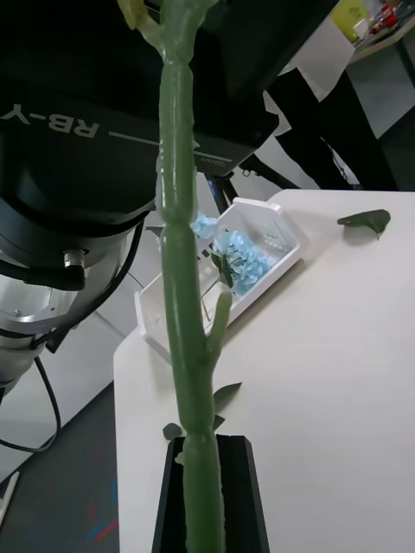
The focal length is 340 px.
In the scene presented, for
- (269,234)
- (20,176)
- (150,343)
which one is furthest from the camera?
(269,234)

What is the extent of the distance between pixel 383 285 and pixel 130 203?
450 millimetres

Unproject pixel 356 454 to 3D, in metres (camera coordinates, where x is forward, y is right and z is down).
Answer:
(0.349, 0.159, 0.183)

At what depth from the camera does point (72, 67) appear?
0.093 m

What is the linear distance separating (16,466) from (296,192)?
9.770 feet

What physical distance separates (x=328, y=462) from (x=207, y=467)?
35.3 centimetres

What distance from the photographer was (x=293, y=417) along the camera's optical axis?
0.433 m

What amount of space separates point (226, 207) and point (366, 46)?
137.2 cm

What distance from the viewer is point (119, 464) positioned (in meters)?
0.613

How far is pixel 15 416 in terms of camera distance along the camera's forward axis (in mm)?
2479

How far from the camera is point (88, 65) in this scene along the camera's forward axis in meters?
0.095

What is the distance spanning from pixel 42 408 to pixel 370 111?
3291 mm

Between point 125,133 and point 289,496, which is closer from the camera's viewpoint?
point 125,133

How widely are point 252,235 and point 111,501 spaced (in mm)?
1682

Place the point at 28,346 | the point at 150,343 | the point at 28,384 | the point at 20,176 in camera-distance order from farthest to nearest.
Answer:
the point at 28,384 > the point at 150,343 > the point at 28,346 > the point at 20,176

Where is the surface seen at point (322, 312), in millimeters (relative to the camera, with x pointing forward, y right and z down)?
(538, 189, 55)

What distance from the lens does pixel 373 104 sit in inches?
97.52

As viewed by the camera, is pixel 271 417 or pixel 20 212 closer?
pixel 20 212

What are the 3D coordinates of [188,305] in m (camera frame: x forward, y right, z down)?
(0.074, -0.003, 0.006)

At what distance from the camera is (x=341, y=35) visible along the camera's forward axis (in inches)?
52.16

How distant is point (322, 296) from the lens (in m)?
0.564

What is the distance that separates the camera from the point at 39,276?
0.173 meters

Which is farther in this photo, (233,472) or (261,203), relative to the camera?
(261,203)
